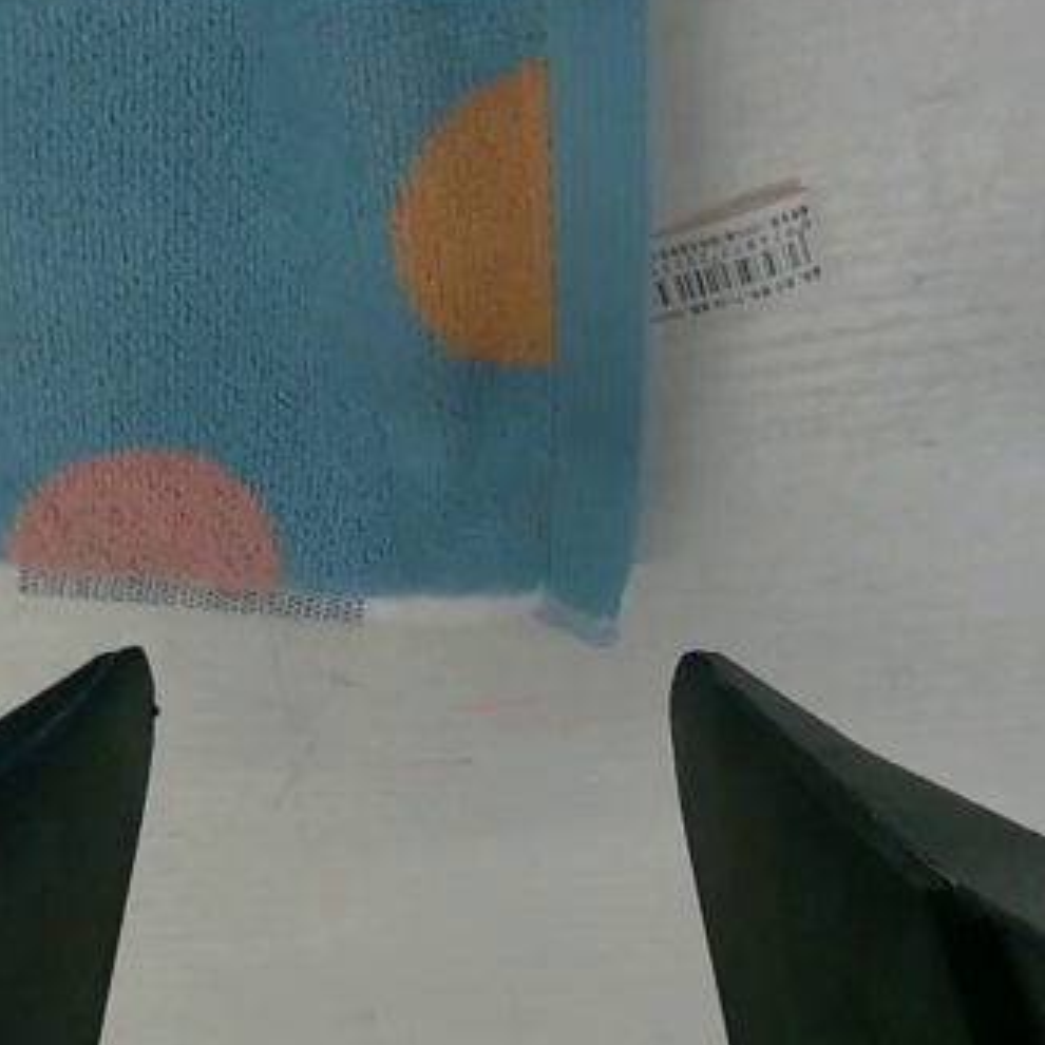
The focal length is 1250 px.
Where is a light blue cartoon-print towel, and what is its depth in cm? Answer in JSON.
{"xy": [90, 166], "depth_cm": 18.8}
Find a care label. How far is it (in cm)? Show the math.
Location: (745, 251)
Edge pixels: (716, 211), (746, 301)
Span in pixels = sqrt((746 - 716)^2 + (301 - 211)^2) = 95 px
Physical span ≈ 1.4 cm
Depth = focal length * physical span / span in pixels = 1250 * 1.4 / 95 = 18.4 cm
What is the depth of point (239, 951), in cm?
25.4
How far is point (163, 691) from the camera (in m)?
0.228
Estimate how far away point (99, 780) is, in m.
0.126
